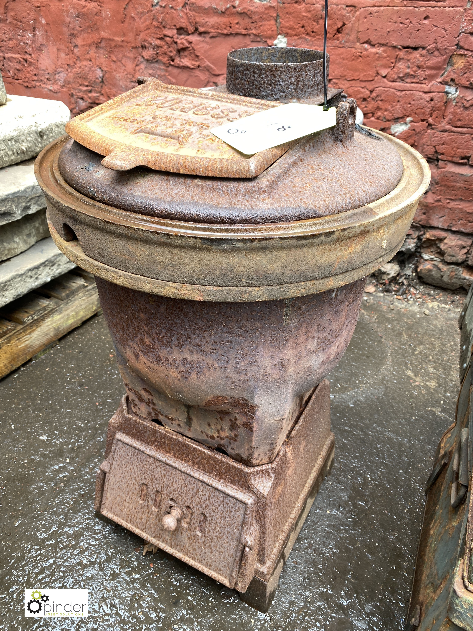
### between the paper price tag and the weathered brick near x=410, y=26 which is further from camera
weathered brick

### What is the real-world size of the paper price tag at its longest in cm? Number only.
14.2

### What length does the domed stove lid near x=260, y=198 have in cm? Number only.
37.7

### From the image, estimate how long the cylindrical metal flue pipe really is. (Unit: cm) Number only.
13.5

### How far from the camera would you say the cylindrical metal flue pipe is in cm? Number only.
84.4

